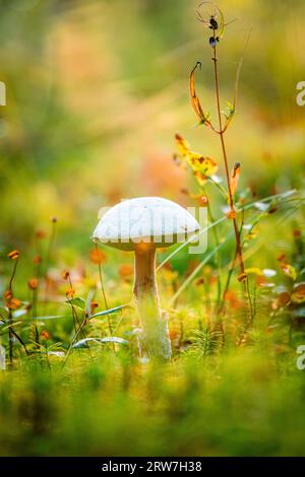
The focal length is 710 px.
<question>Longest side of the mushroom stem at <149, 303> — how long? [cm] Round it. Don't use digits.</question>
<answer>Seven centimetres</answer>
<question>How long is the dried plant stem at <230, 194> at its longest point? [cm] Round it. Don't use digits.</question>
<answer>Twenty centimetres</answer>
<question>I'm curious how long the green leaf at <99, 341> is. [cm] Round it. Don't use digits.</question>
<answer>Three centimetres</answer>
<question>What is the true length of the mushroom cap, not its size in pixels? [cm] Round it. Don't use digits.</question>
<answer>Six centimetres</answer>
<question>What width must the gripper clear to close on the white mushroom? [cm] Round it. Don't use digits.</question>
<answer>Six centimetres</answer>
